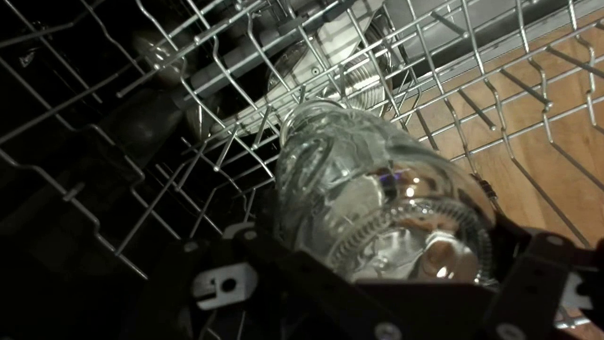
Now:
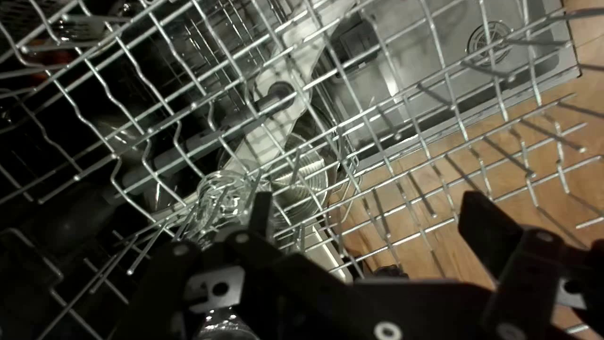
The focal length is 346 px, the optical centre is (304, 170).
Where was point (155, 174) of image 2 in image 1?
[228, 72]
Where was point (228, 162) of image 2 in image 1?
[297, 64]
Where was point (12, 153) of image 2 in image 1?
[75, 51]
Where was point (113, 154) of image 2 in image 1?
[178, 53]
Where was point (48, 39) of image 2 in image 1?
out of view
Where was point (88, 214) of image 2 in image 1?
[160, 116]
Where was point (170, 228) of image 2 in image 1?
[239, 136]
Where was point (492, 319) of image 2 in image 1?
on the gripper
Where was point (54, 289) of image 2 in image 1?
[134, 189]
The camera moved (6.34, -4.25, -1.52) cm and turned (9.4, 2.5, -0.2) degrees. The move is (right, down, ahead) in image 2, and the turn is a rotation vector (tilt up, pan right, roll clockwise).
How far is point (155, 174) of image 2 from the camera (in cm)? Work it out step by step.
Match in image 1: (228, 72)
Lens distortion: small
Without the rotation = (228, 72) rotated by (-9.4, -2.5, 0.2) degrees = (215, 130)
Shift in x = 215 - 155 = 60 px
Pixels from centre = 215 - 304 = -89 px
Depth = (focal length · move right - pixels from centre · move ahead) / shift = (346 · 6.34 - (-89) · (-1.52)) / 60 = (2193.64 - 135.28) / 60 = 2058.36 / 60 = 34.3 cm
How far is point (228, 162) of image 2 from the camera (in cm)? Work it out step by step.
Match in image 1: (297, 64)
Lens distortion: small
Without the rotation = (297, 64) rotated by (-9.4, -2.5, 0.2) degrees = (283, 123)
Shift in x = 283 - 228 = 55 px
Pixels from centre = 283 - 304 = -21 px
Depth = (focal length · move right - pixels from centre · move ahead) / shift = (346 · 6.34 - (-21) · (-1.52)) / 55 = (2193.64 - 31.92) / 55 = 2161.72 / 55 = 39.3 cm
